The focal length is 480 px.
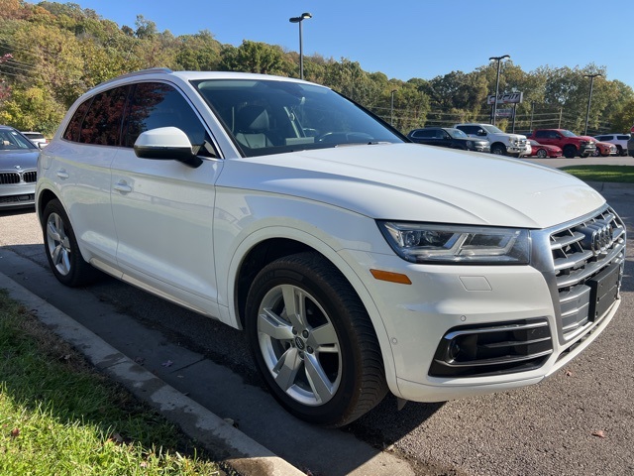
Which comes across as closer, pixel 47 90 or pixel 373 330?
pixel 373 330

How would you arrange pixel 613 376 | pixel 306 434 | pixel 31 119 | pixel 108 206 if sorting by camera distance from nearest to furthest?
pixel 306 434
pixel 613 376
pixel 108 206
pixel 31 119

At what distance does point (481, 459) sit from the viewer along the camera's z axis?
2250 millimetres

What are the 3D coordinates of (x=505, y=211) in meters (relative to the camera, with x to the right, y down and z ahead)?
(0.80, -0.11, 2.02)

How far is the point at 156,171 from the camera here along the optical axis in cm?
306

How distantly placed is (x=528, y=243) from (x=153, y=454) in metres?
1.84

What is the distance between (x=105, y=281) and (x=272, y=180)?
3.19 meters

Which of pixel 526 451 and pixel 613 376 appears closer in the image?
pixel 526 451

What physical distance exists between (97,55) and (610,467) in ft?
138

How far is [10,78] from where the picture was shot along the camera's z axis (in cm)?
5291

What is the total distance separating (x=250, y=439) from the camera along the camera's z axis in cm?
229

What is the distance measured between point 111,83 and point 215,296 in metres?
2.40

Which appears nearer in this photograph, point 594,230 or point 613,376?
point 594,230

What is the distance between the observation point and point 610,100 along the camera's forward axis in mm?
75188

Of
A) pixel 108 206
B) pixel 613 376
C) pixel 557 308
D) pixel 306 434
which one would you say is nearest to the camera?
pixel 557 308

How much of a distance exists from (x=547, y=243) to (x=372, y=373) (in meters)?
0.92

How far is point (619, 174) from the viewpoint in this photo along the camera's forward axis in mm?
13047

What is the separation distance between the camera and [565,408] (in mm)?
2623

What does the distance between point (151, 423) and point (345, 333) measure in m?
1.13

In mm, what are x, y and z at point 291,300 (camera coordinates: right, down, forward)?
(-127, 316, 2412)

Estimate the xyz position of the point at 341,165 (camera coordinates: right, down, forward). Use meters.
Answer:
(0.13, -0.38, 2.49)

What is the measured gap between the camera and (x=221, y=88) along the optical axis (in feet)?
10.5

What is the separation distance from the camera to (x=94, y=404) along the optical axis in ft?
8.07
